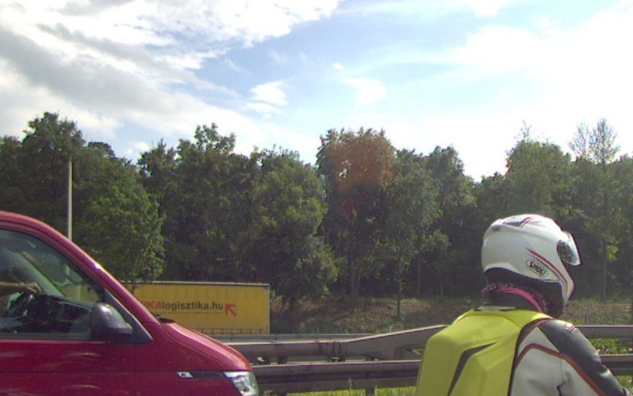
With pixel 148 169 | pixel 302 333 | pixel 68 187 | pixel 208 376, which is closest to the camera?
pixel 302 333

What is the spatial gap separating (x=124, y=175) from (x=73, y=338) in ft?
181

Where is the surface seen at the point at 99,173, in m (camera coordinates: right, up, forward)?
(-16.40, 1.72, 57.43)

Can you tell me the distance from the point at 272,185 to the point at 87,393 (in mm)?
55934

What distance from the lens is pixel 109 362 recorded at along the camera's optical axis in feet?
13.4

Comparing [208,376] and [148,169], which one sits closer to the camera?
[208,376]

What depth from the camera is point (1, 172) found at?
59.2m

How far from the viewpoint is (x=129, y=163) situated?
59.9 meters

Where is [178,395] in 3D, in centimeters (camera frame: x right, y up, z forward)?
(-80, -110, 430)

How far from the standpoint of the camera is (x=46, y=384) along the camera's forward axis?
385 cm

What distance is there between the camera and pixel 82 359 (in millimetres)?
4004

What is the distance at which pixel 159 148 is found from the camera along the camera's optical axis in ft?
214

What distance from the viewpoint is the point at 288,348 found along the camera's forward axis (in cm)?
185

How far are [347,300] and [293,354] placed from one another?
26 cm

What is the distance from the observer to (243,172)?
65604 mm

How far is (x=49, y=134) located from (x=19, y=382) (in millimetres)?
58064

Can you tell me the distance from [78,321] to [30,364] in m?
0.33

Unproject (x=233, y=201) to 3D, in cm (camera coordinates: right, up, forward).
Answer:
(-705, -29, 6447)

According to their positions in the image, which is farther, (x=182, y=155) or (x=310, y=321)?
(x=182, y=155)

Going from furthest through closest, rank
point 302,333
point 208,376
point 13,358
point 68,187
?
point 68,187
point 208,376
point 13,358
point 302,333

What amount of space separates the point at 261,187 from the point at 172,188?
7.91 meters

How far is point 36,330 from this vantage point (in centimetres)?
390
